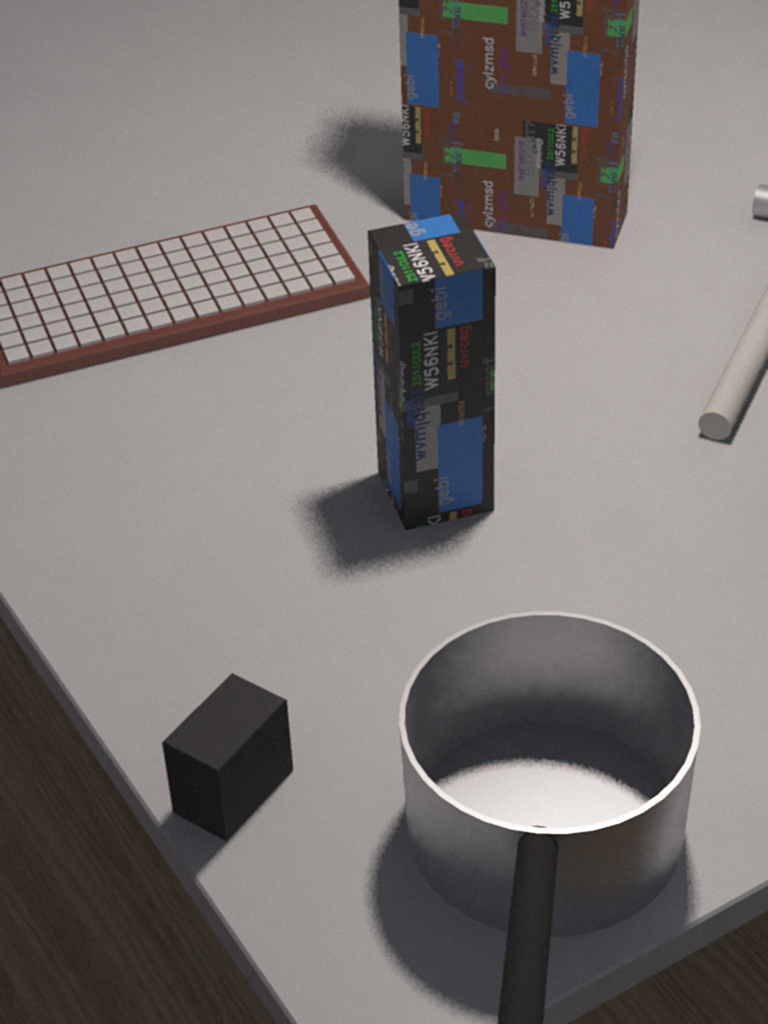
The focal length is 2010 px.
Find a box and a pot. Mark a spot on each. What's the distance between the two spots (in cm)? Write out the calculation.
Box: pixel (228, 756), depth ≈ 116.4 cm
Pot: pixel (549, 762), depth ≈ 123.3 cm
Gap across the image ≈ 19.2 cm
Depth gap = 123.3 - 116.4 = 6.9 cm
Straight-line distance = √(gap across the image² + depth gap²) = √(19.2² + 6.9²) = 20.4 cm
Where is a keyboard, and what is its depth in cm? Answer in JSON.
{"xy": [172, 293], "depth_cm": 159.8}
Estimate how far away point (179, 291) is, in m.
1.60
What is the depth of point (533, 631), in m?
1.21
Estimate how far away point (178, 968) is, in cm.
225.3
